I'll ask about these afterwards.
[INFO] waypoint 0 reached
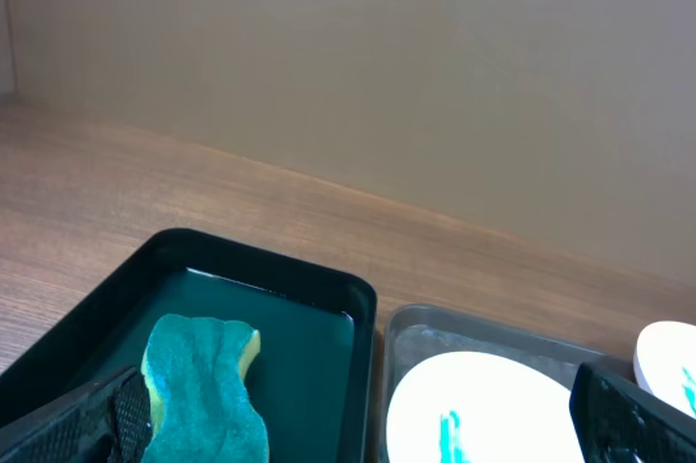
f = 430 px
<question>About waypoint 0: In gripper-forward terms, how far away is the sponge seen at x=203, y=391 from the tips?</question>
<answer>104 millimetres</answer>
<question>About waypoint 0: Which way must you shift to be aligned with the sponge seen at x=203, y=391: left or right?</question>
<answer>left</answer>
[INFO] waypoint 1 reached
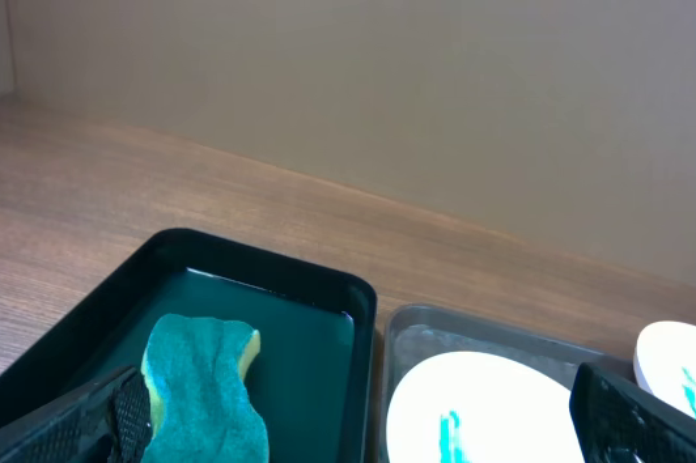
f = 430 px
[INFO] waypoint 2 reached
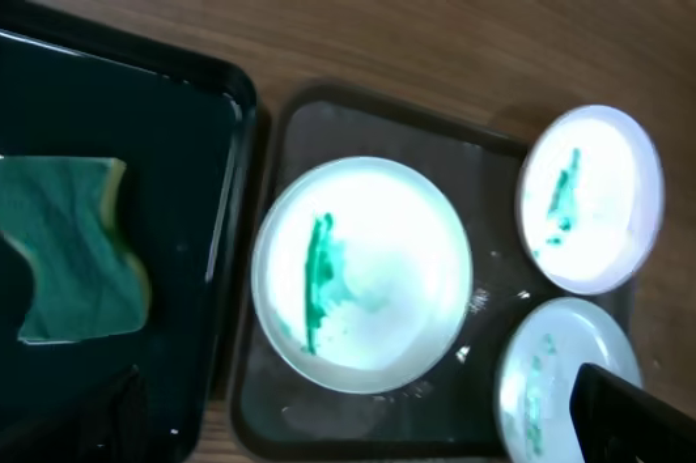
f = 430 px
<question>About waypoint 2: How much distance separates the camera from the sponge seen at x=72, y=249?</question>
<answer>252 millimetres</answer>
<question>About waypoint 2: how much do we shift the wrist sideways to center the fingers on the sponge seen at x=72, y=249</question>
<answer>left by 172 millimetres</answer>
